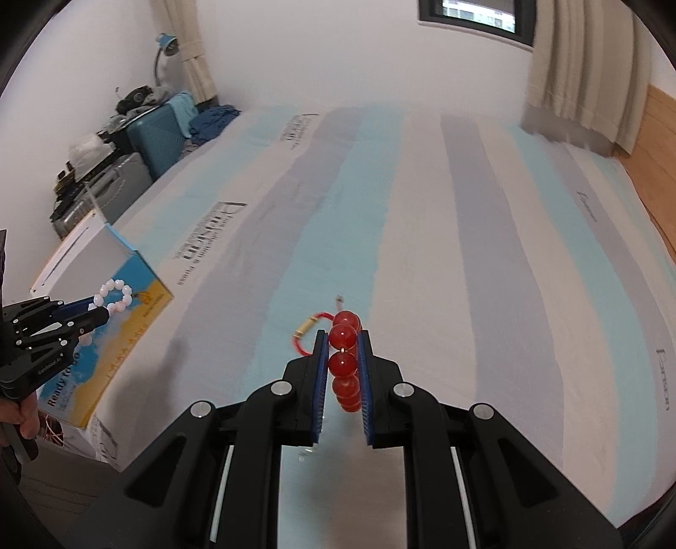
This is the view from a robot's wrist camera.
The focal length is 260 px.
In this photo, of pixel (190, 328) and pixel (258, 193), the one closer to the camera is pixel (190, 328).
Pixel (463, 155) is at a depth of 67.8 cm.
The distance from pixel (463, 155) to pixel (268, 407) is 82.9 cm.
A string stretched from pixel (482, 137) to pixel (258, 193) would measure 77.4 cm.
